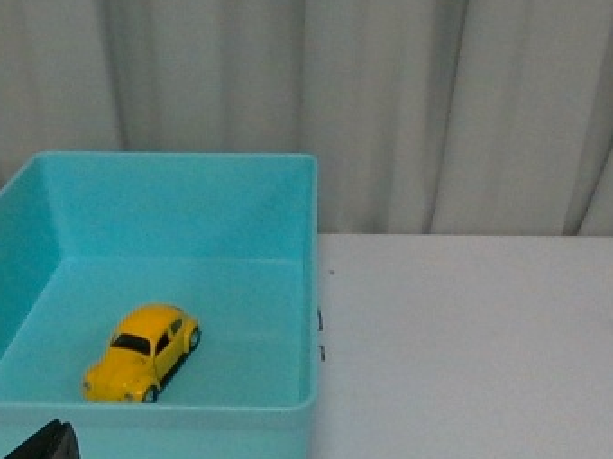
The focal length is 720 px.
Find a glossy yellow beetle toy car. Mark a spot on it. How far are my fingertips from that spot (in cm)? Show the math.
Where the fingertips would meet: at (354, 426), depth ≈ 10.2 cm
Glossy yellow beetle toy car: at (157, 335), depth ≈ 45.8 cm
Ahead = object depth - fingertip depth = 45.8 - 10.2 = 35.6 cm
Right of the fingertips ≈ -9.4 cm
Down from the fingertips ≈ 1.7 cm
Distance = √(ahead² + right² + down²) = √(35.6² + (-9.4)² + 1.7²) = 36.9 cm
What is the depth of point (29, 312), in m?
0.572
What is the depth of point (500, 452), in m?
0.450
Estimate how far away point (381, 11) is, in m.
0.537
